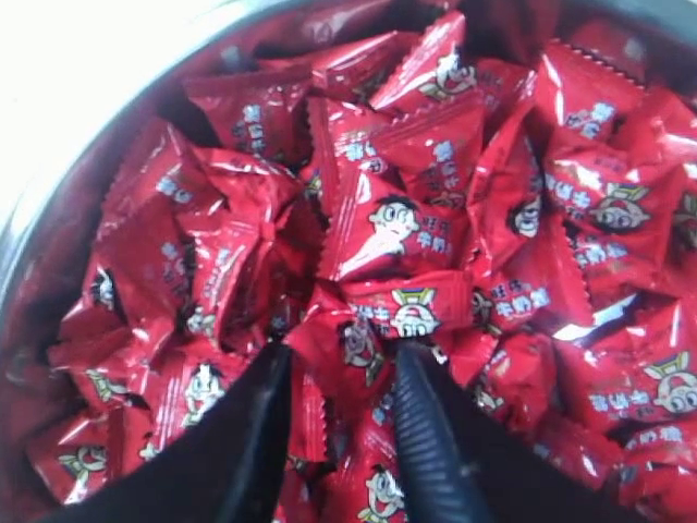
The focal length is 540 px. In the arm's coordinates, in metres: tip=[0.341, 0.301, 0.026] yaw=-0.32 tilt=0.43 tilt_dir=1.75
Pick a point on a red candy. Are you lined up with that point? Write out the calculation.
Red candy: pixel (253, 109)
Where the gripper would land: (351, 373)
Error right in the picture ≈ -0.029 m
Error up in the picture ≈ 0.066 m
Picture right, in the arm's axes = (cos(yaw), sin(yaw)) = (cos(-0.32), sin(-0.32)) = (0.949, -0.315)
Picture up, in the arm's axes = (-sin(yaw), cos(yaw)) = (0.315, 0.949)
Move = error right × picture right + error up × picture up = -0.029 × (0.949, -0.315) + 0.066 × (0.315, 0.949) = (-0.007, 0.072) m
New position = tip + move = (0.341, 0.301) + (-0.007, 0.072) = (0.334, 0.373) m
Distance to move = √((-0.007)² + 0.072²) = 0.072 m
Lined up (within 0.02 m)? 0.072 ≥ 0.02, so no
